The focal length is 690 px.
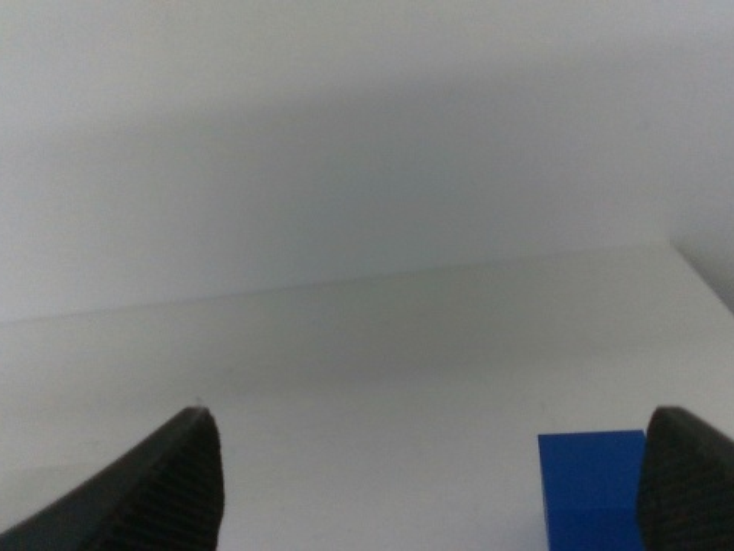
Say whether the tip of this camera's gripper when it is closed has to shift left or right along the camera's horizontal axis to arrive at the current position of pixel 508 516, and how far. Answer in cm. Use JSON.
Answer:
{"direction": "right", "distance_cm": 6.4}

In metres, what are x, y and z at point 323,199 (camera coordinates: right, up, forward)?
(-0.041, 0.071, 0.652)

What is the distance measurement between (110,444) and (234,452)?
0.092 meters

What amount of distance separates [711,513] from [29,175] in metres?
0.677

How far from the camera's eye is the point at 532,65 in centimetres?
58.8

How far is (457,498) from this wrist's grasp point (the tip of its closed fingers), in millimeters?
284

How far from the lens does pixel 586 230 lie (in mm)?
654

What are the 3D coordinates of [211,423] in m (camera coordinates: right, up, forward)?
(-0.025, -0.024, 0.113)

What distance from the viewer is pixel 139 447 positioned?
0.101 m

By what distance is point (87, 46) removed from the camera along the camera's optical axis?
60.1 cm

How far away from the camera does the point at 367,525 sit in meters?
0.377

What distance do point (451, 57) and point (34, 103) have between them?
1.208 feet

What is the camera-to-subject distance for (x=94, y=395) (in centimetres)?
53.8

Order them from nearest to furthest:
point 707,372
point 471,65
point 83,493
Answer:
point 83,493, point 707,372, point 471,65

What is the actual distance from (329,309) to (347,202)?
0.360ft

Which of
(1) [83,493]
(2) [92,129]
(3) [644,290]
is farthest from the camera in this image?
(2) [92,129]

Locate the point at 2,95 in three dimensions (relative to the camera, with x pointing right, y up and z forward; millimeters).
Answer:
(-319, 158, 623)

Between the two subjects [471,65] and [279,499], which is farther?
[471,65]

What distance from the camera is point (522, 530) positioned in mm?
358

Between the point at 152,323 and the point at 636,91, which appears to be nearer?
the point at 636,91

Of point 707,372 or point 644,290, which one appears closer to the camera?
point 707,372

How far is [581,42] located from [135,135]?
15.70 inches

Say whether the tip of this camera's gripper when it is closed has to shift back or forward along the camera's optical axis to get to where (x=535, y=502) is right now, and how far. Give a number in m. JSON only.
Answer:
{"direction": "forward", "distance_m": 0.255}

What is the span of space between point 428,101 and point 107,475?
0.551 metres

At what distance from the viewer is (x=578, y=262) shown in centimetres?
61.4

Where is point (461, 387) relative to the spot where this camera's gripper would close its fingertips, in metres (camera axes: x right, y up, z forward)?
(0.053, -0.046, 0.356)

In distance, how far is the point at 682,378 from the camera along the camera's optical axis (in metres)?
0.446
